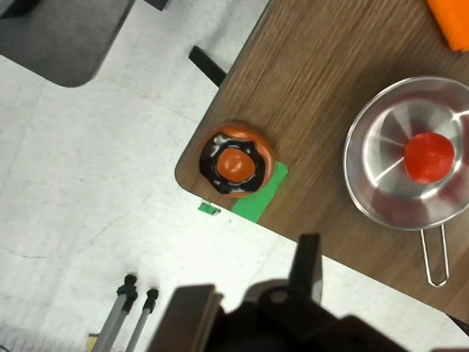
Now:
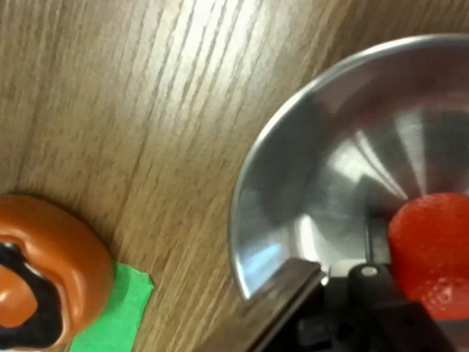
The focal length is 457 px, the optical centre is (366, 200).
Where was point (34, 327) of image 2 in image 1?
[250, 181]
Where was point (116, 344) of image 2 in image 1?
[260, 202]
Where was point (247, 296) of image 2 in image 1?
[346, 172]
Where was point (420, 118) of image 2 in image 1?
[419, 104]
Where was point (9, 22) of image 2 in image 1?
[257, 46]
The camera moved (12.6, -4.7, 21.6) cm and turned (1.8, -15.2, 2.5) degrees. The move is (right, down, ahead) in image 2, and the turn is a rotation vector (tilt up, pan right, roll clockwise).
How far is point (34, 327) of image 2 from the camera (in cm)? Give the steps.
Match in image 1: (250, 181)
Lens distortion: small
With the camera's turn undone = (250, 181) rotated by (-1.8, 15.2, -2.5) degrees = (373, 198)
Parallax in x = 373 - 34 = 339 px
Pixels from centre = 373 - 366 = 7 px
Depth = (focal length · move right - pixels from centre · move ahead) / parallax = (457 · 12.6 - 7 · 21.6) / 339 = (5758.2 - 151.2) / 339 = 5607 / 339 = 16.5 cm
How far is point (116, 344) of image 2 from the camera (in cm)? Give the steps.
Match in image 1: (260, 202)
Lens distortion: small
With the camera's turn undone = (260, 202) rotated by (-1.8, 15.2, -2.5) degrees = (384, 218)
Parallax in x = 384 - 116 = 268 px
Pixels from centre = 384 - 366 = 18 px
Depth = (focal length · move right - pixels from centre · move ahead) / parallax = (457 · 12.6 - 18 · 21.6) / 268 = (5758.2 - 388.8) / 268 = 5369.4 / 268 = 20.0 cm
